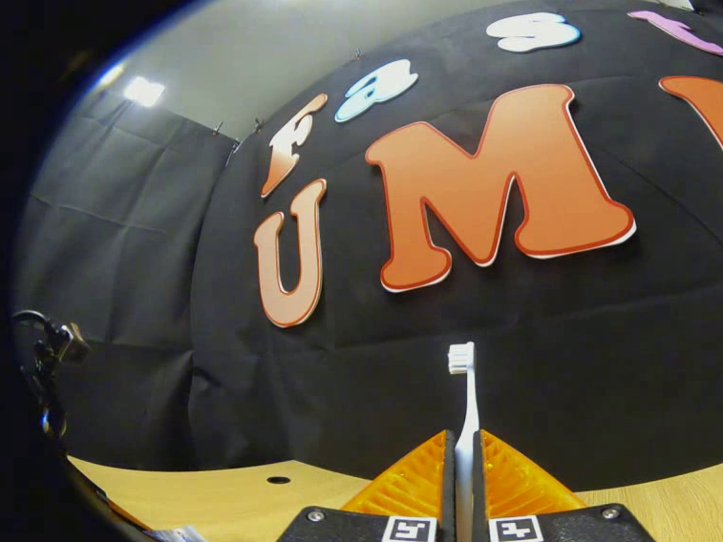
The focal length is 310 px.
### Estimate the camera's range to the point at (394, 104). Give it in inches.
19.6 in or so.

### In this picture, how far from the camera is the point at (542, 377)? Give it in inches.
The depth is 11.1 in.

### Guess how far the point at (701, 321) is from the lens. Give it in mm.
Estimated at 163 mm.

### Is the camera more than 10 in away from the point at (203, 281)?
yep

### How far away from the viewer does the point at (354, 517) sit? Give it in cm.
Depth: 5.9 cm.

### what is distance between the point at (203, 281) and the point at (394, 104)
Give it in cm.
I get 65.1 cm.

